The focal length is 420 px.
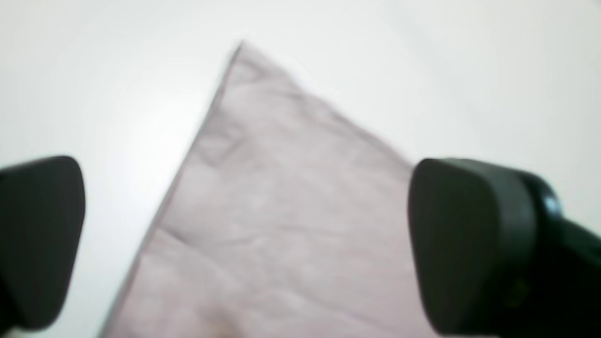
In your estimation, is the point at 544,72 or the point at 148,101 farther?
the point at 544,72

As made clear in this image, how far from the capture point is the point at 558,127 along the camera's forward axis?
1.179ft

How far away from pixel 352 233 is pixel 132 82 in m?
0.14

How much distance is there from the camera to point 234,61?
0.25 meters

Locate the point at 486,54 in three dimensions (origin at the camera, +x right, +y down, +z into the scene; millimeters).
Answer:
(142, -88, 355)

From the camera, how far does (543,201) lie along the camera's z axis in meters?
0.07

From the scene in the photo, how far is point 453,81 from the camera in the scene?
0.33 m

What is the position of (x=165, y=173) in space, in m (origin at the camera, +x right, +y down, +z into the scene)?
(-0.068, 0.003, 0.205)

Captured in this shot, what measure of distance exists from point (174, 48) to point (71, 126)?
0.07 m

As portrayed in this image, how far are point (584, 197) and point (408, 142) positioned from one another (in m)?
0.16

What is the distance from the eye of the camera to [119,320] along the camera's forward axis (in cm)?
17.0

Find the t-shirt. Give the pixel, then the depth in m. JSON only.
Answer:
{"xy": [287, 289], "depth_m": 0.209}

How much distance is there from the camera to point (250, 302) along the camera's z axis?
198mm

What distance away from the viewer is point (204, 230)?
0.661 ft

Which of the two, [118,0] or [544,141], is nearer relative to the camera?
[118,0]

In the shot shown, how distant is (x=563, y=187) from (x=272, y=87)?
235 mm

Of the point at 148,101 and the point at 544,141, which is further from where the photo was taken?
the point at 544,141

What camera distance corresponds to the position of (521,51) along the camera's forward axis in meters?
0.38
